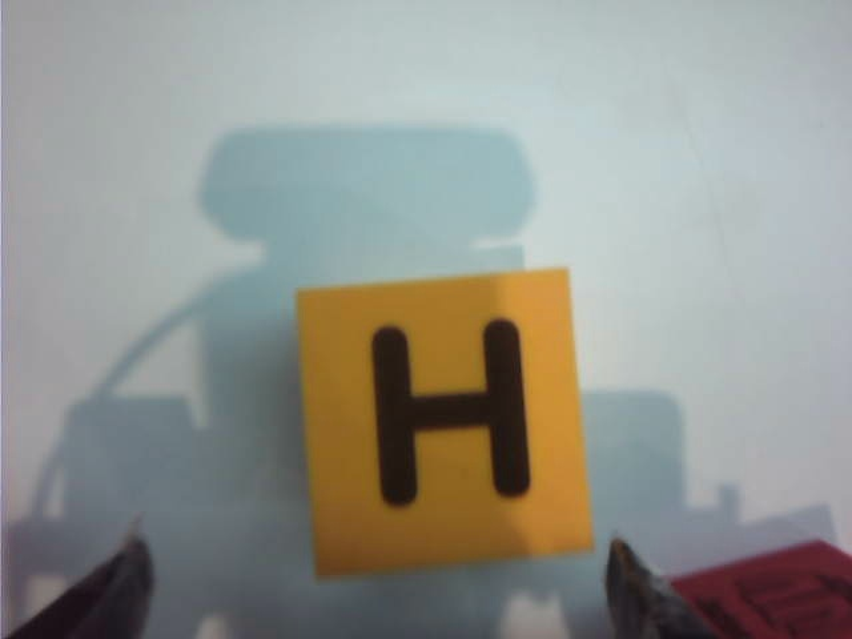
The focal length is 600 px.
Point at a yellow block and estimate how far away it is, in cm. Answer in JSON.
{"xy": [413, 491], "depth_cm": 10.6}
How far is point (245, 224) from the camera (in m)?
0.156
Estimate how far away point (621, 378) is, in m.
0.157
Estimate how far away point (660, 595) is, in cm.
8.2
